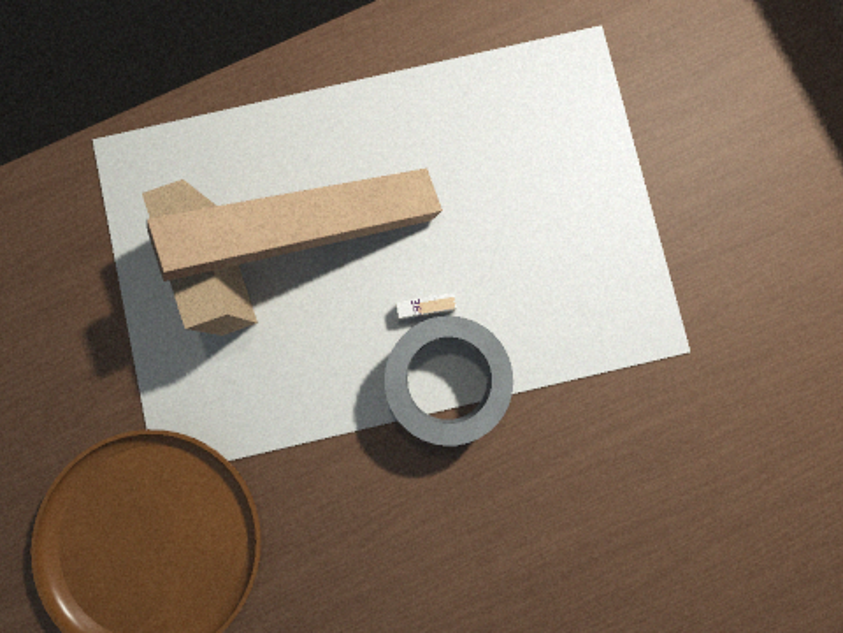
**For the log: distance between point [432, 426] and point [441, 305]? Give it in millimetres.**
about 113 mm

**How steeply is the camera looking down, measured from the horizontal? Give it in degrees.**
about 85 degrees

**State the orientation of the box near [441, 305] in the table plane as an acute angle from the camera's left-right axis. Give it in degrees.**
about 10 degrees

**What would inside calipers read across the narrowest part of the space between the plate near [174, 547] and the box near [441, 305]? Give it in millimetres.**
about 203 mm

